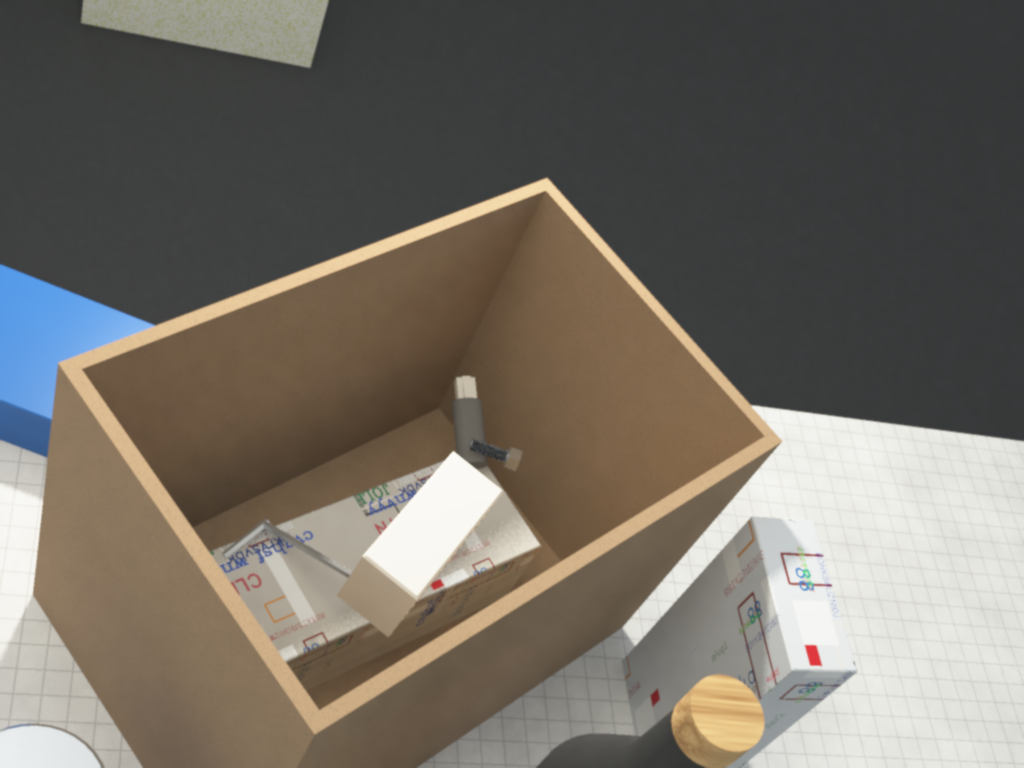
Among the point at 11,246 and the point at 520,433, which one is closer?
the point at 520,433

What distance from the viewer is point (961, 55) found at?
2.734m

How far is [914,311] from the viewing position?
220.6 centimetres

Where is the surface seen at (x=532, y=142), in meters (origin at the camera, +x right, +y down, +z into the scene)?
(0.033, -0.384, 2.145)

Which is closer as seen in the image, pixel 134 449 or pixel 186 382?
pixel 134 449

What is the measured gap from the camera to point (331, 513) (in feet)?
2.515

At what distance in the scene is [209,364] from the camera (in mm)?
664

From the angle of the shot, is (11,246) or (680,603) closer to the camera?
(680,603)

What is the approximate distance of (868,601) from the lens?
948mm

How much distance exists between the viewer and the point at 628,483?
79.9 cm

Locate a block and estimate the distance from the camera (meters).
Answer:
[419, 544], 0.658 meters

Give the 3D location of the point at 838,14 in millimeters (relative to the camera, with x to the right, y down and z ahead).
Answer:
(647, -732, 2673)

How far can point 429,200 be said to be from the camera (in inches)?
78.47

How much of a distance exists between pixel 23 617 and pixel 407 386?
264 mm

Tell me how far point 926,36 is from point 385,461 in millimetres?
2202

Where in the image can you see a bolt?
(507, 457)

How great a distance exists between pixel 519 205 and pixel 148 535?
0.936 feet

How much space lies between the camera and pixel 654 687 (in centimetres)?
80.6

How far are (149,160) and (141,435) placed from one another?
127.2 centimetres
